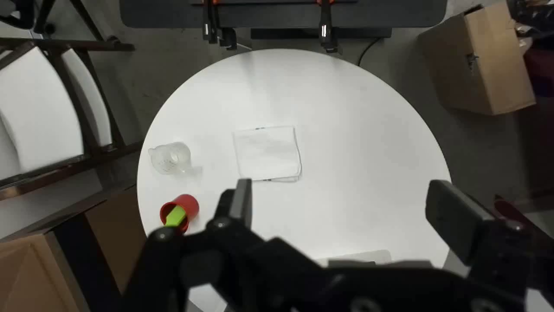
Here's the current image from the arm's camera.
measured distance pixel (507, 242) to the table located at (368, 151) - 72.8 cm
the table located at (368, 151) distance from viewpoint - 81.7 cm
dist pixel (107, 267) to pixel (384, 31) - 151.5 cm
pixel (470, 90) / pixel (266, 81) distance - 70.4 cm
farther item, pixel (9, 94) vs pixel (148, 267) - Pixel (9, 94)
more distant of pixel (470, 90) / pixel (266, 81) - Pixel (470, 90)
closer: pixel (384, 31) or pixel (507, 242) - Pixel (507, 242)
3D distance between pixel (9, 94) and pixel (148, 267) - 151.1 cm
